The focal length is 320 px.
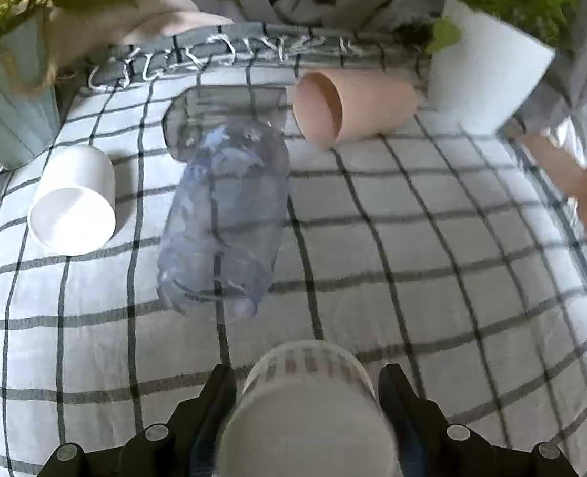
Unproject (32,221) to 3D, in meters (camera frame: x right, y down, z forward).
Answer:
(-0.181, -0.020, 0.171)

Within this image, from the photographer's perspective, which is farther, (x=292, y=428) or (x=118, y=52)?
(x=118, y=52)

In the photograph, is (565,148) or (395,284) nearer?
(395,284)

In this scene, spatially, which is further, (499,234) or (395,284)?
(499,234)

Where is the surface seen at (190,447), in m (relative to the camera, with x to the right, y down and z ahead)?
(-0.027, 0.051, 0.065)

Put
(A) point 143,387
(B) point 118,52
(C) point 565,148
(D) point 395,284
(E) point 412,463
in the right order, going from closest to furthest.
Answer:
(E) point 412,463 < (A) point 143,387 < (D) point 395,284 < (B) point 118,52 < (C) point 565,148

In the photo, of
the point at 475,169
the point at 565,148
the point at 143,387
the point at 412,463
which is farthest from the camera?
the point at 565,148

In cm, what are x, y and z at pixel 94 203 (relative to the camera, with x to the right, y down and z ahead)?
(-13.4, -2.9, 18.9)

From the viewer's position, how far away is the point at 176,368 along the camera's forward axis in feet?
0.57

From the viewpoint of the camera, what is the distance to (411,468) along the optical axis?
2.56 inches

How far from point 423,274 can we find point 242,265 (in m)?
0.14

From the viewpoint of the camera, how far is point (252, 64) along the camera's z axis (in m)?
0.38

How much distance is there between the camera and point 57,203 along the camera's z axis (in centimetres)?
17.5

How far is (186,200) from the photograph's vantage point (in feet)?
0.54

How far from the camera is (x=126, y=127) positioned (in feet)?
1.00

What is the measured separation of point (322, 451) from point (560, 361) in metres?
0.25

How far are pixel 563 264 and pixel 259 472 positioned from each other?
1.091 ft

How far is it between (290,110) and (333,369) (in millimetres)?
292

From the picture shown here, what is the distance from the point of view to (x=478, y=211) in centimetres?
26.6

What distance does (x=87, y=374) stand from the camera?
6.41 inches

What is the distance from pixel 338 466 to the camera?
2.56 inches

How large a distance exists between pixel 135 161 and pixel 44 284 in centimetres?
13.6

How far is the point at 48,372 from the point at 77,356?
0.095 ft
